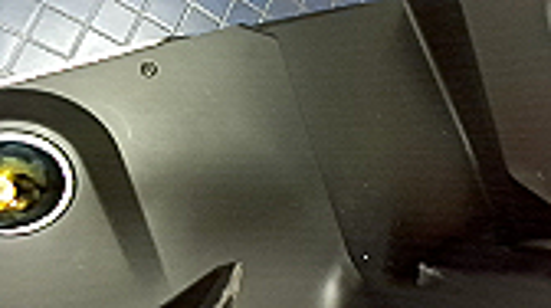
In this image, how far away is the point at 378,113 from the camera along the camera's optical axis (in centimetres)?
27.6

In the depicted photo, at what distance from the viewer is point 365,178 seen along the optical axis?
267mm

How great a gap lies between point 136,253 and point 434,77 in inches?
12.24

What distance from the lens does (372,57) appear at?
28.4 cm

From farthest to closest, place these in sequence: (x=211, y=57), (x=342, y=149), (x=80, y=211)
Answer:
(x=342, y=149) > (x=211, y=57) > (x=80, y=211)

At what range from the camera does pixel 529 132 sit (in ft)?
0.965

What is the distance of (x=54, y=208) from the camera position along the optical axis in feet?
0.525

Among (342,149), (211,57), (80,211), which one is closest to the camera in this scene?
(80,211)

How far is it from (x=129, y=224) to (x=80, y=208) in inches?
1.09

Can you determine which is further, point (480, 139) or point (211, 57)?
point (480, 139)

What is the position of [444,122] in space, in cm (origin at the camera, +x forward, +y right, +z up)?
(29.7, 17.6, 4.0)

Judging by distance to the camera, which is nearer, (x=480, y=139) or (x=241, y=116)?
(x=241, y=116)

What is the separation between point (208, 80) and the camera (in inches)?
7.86

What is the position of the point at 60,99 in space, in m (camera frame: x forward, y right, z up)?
(0.171, -0.123, 0.037)

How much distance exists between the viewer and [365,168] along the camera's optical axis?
0.880 ft

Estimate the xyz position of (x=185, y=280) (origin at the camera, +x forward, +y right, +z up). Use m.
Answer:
(0.183, -0.053, -0.073)

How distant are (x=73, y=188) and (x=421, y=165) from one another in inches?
11.23

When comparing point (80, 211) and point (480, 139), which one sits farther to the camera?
point (480, 139)

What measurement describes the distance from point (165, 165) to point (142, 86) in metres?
0.052

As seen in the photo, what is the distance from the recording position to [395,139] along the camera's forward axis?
279mm

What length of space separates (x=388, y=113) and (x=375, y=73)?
0.040 m

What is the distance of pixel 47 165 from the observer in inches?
6.26

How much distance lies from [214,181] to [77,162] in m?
0.080
